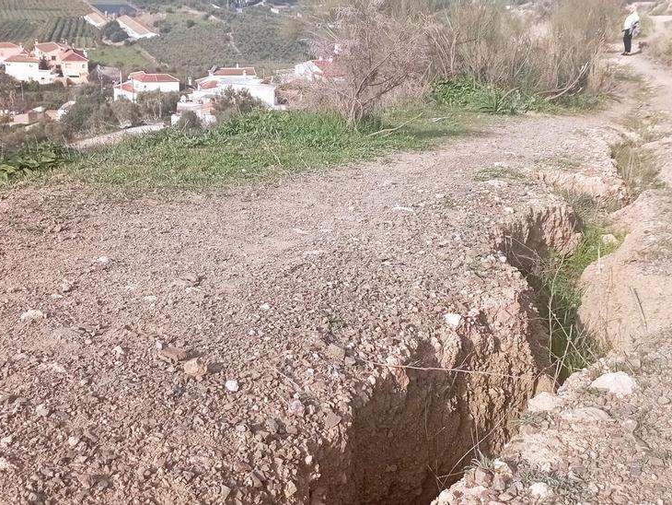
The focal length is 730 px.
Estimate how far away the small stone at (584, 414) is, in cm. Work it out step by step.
Edge pixels: (561, 415), (610, 416)
Physical size ≈ 18.8 cm
Size in the image = √((610 - 561)² + (416 - 415)²) = 49 px
Depth = focal length · physical size / size in the image = 730 · 18.8 / 49 = 280.1 cm
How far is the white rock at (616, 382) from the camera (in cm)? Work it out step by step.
Edge pixels: (596, 378), (634, 391)
Physical size ≈ 16.3 cm
Size in the image = √((634 - 596)² + (391 - 378)²) = 40 px
Depth = focal length · physical size / size in the image = 730 · 16.3 / 40 = 297.5 cm
